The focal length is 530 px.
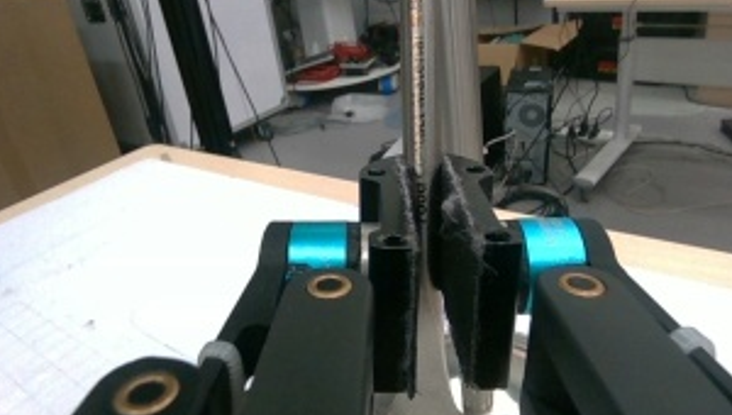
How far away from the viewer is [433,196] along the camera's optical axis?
11.2 centimetres

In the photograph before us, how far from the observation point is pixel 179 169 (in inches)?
27.87

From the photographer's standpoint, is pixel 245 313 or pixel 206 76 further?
pixel 206 76

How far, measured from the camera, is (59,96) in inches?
72.06

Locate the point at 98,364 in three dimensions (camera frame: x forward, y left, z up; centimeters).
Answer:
(38.9, 19.4, -11.4)

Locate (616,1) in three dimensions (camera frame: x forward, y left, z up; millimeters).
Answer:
(1334, -643, 530)

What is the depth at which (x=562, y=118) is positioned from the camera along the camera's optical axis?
222.4 cm

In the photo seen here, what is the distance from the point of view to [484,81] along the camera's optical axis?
1796 millimetres

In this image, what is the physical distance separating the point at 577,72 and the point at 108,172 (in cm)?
230.1

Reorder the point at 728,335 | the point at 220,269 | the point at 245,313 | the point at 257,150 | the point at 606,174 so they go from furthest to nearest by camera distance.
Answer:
the point at 257,150 > the point at 606,174 > the point at 220,269 > the point at 728,335 > the point at 245,313

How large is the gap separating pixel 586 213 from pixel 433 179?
1684 mm

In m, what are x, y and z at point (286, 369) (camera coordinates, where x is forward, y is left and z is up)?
(0.056, 0.008, -0.017)

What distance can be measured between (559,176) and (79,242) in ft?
5.418

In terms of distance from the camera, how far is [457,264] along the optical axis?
0.089 m

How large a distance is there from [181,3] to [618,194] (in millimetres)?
1452

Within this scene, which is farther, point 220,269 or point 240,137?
point 240,137

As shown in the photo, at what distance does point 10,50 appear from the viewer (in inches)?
66.34

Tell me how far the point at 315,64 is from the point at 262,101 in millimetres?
448

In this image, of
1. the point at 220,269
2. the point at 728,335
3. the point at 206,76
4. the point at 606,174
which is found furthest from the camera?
the point at 606,174

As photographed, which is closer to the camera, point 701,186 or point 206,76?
point 206,76

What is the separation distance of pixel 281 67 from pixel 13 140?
1.337 meters

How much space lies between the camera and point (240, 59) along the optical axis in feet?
8.176

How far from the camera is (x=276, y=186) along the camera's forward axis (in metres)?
0.611
